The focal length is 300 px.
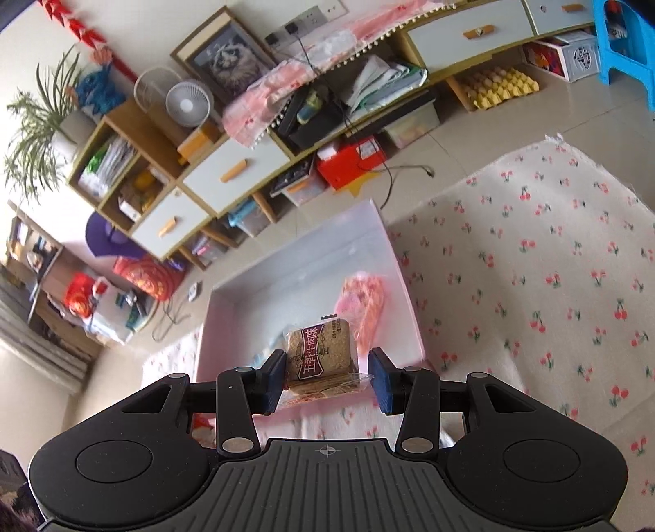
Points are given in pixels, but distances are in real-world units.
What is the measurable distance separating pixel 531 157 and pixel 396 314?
0.787 feet

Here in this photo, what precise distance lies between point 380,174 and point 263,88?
499 millimetres

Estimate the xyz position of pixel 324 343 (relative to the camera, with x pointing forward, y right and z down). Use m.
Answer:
(0.127, -0.002, 0.026)

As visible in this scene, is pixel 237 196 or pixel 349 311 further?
pixel 237 196

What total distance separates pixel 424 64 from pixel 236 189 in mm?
789

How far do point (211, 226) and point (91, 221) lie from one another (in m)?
0.63

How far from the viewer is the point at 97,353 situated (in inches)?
75.65

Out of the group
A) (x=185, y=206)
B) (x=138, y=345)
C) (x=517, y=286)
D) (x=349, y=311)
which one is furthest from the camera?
(x=138, y=345)

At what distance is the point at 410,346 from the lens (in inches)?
10.05

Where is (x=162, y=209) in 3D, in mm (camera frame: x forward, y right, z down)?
(1065, -661, -289)

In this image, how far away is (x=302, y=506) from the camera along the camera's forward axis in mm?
41

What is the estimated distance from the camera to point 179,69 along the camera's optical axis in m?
0.88

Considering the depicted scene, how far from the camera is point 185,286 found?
1.42 metres

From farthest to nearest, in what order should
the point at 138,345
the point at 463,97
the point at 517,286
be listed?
the point at 138,345, the point at 463,97, the point at 517,286

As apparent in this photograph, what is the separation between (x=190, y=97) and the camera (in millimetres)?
860

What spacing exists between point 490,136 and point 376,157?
15.94 inches

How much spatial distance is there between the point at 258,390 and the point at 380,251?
268 millimetres

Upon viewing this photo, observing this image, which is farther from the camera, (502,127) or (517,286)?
(502,127)

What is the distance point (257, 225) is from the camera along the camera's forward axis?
1.24 meters

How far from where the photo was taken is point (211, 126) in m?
0.93

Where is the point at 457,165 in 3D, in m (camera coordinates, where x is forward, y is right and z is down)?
(0.810, 0.384, -0.348)

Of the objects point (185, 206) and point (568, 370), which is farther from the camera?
point (185, 206)

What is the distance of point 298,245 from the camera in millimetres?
366
